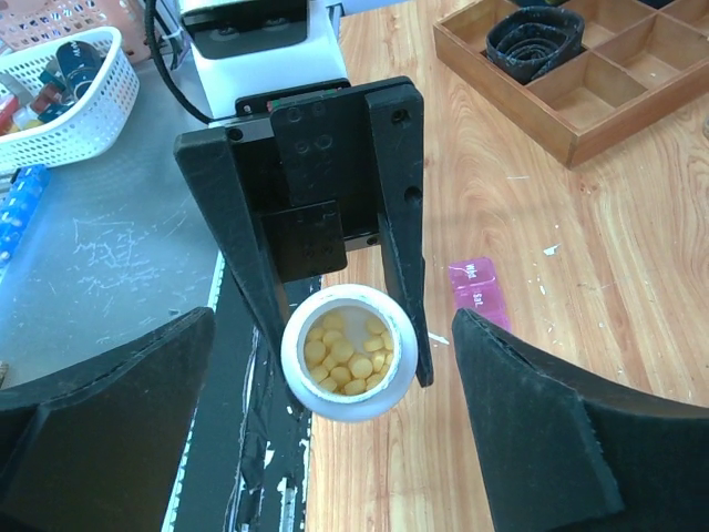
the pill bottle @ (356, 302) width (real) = 4.7 centimetres.
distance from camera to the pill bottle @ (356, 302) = 15.4 centimetres.
